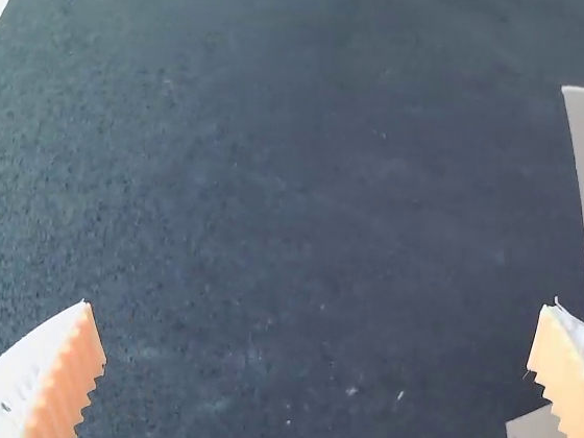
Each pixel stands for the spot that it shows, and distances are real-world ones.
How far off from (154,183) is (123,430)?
149mm

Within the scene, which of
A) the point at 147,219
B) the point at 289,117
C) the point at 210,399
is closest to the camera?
the point at 210,399

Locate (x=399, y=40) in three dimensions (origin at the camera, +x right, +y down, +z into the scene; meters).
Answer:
(0.078, -0.132, 0.400)

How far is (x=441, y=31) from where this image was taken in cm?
40.6

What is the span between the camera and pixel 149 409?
0.275 metres

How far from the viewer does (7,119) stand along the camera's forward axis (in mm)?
366

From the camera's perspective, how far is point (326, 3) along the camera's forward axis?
41.8 centimetres

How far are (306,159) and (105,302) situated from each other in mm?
147

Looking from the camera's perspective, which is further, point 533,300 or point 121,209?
point 121,209

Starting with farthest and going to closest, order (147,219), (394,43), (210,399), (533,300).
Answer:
(394,43) > (147,219) > (533,300) > (210,399)

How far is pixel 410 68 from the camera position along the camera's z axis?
0.386 meters

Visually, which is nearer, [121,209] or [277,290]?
[277,290]

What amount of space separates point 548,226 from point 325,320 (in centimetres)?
15.1

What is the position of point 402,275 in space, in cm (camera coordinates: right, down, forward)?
(6.0, 3.1, 31.1)

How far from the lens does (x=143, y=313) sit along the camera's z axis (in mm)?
300

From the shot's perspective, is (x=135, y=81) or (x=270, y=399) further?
(x=135, y=81)

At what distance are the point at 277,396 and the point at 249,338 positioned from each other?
3.5 cm

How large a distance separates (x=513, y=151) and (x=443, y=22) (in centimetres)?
12.7

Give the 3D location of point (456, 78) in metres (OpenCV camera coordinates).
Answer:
(0.115, -0.099, 0.382)

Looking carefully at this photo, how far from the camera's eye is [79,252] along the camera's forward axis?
317 mm

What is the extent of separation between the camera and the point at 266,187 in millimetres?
338

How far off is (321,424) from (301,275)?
83 mm

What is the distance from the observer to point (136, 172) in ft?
1.124
